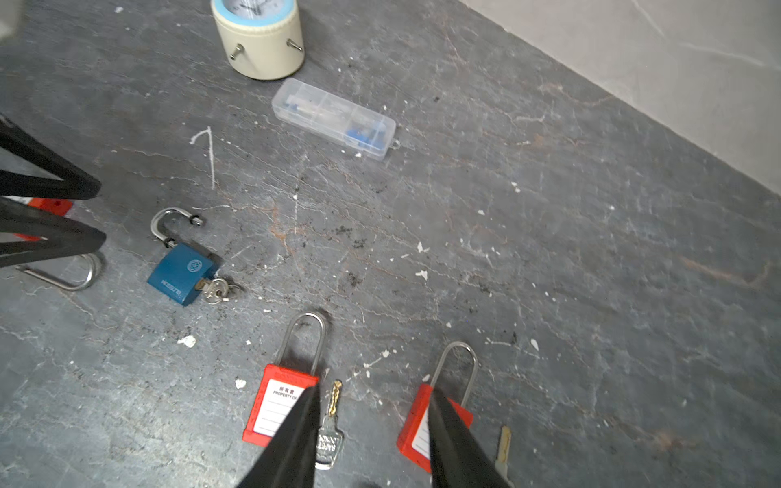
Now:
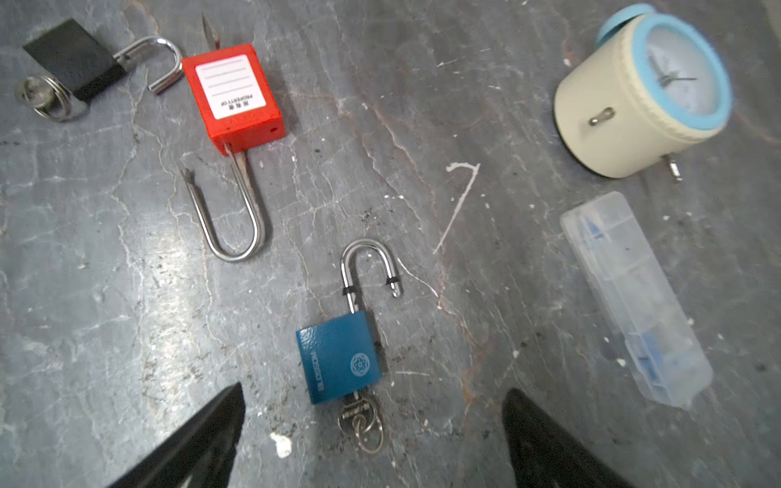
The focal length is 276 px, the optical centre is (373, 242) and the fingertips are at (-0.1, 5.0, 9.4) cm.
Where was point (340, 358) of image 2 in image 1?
[180, 270]
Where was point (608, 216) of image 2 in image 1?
[292, 93]
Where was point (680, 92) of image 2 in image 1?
[273, 8]
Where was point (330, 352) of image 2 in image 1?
[172, 272]
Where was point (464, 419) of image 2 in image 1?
[286, 248]
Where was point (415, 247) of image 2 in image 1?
[199, 194]
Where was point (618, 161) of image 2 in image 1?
[280, 64]
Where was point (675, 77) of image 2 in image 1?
[258, 5]
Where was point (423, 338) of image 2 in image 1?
[236, 231]
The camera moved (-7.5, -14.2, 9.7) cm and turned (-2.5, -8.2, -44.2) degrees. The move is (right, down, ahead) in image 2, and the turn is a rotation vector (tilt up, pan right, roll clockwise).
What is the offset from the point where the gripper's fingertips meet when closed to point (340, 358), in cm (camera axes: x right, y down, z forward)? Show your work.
Match in image 1: (180, 270)
Lens distortion: small
Corrected for the turn = (180, 270) rotated by (2.5, 8.2, 44.2) degrees = (265, 139)
Shift in y = 139 - 358 = -219 px
Pixels from centre = 139 - 242 = -103 px
Depth = (focal length × move down - pixels from centre × move ahead) / shift = (276 × (-14.2) - (-103) × 9.7) / (-219) = (-3919.2 - (-999.1)) / (-219) = -2920.1 / (-219) = 13.3 cm
Right of the camera ≈ -1.6 cm
Down from the camera ≈ 5.2 cm
Offset = (right, down, depth) - fingertips = (-1.6, 5.2, 13.3) - (-0.1, 5.0, 9.4) = (-1.5, 0.2, 3.9) cm
Between the fingers? no
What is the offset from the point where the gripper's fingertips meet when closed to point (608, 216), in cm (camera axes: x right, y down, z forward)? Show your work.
Match in image 1: (292, 93)
Lens distortion: small, but non-square pixels can throw off triangulation
Depth by eye ≈ 18.3 cm
Right of the camera = (x - centre x) × depth / focal length = (608 - 373) × 18.3 / 276 = 15.6 cm
Down from the camera = (y - centre y) × depth / focal length = (216 - 242) × 18.3 / 276 = -1.7 cm
Offset = (right, down, depth) - fingertips = (15.6, -1.7, 18.3) - (-0.1, 5.0, 9.4) = (15.7, -6.7, 8.9) cm
Between the fingers? no
